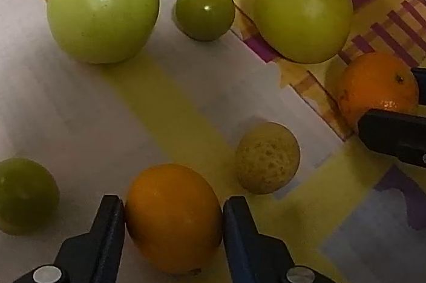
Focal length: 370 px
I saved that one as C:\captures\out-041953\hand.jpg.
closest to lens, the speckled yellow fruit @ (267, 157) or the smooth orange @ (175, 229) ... the smooth orange
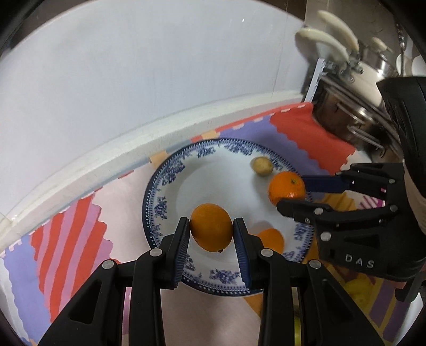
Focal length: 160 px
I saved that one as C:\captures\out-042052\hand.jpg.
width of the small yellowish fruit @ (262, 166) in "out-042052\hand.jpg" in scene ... 3 centimeters
